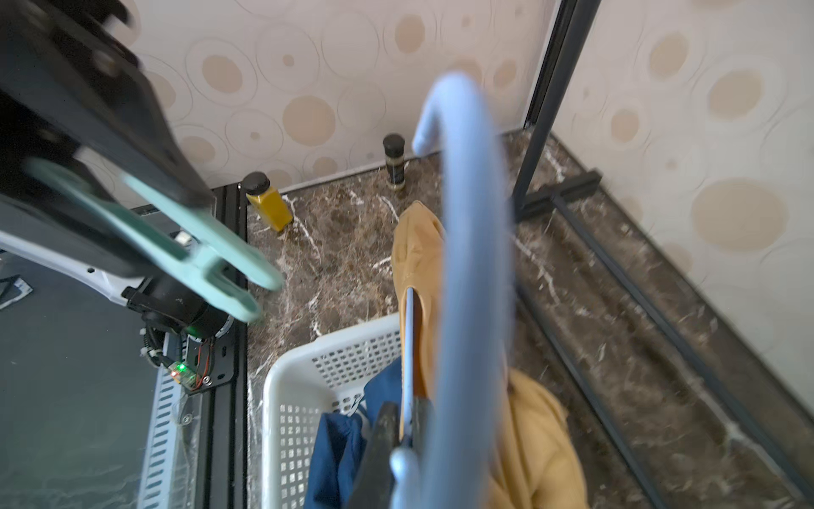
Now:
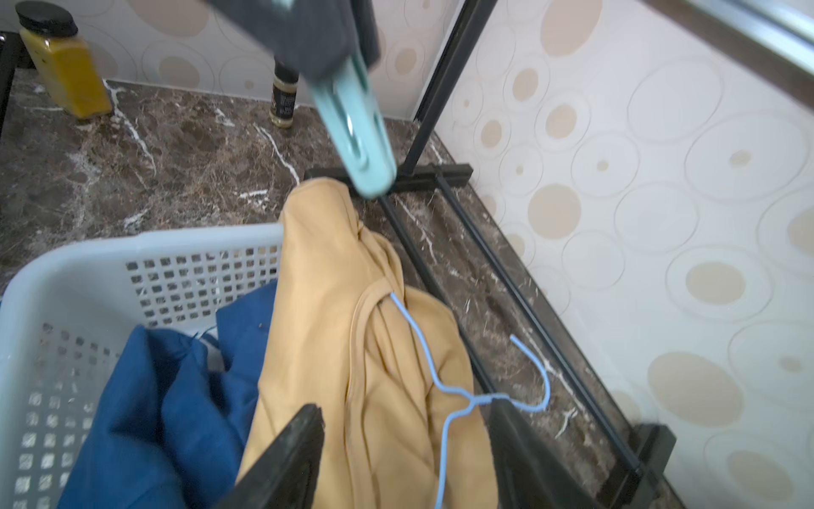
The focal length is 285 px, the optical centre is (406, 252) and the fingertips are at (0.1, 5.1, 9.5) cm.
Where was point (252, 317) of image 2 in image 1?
[384, 392]
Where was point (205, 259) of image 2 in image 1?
[354, 348]
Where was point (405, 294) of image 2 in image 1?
[509, 383]
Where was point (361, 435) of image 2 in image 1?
out of view
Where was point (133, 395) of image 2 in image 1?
[323, 472]
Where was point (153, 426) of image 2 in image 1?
[334, 492]
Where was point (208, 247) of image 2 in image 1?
[355, 341]
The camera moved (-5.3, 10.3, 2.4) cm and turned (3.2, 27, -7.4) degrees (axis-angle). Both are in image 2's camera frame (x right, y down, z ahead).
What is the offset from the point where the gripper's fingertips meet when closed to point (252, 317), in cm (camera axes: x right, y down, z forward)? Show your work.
Match in image 1: (384, 392)
Lens distortion: small
Corrected for the turn = (384, 392) rotated by (-3.2, -27, 7.4) degrees = (203, 427)
Parallax in y = 427 - 317 = 110 px
Pixels from centre = 427 - 252 = 175 px
Depth = (focal length * move down - pixels from centre * move ahead) / parallax = (285 * 10.3 - 175 * 2.4) / 110 = (2935.5 - 420) / 110 = 2515.5 / 110 = 22.9 cm
Right of the camera ≈ -12.4 cm
Down from the camera ≈ 4.9 cm
From the fingertips = (right, down, depth) - fingertips = (-12.4, 4.9, 22.9) - (0.1, 5.1, 9.5) = (-12.5, -0.2, 13.4) cm
Is that point where the fingertips would close? no
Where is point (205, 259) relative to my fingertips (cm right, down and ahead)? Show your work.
Match in image 1: (354, 348)
Lens distortion: small, but non-square pixels can throw off triangulation
Estimated depth ≈ 25.1 cm
Right of the camera = (x - centre x) * depth / focal length = (205 - 406) * 25.1 / 285 = -17.7 cm
Down from the camera = (y - centre y) * depth / focal length = (259 - 252) * 25.1 / 285 = 0.6 cm
From the fingertips = (right, down, depth) - fingertips = (-17.7, 0.6, 25.1) - (0.1, 5.1, 9.5) = (-17.8, -4.5, 15.6) cm
Is that point where the fingertips would close? no
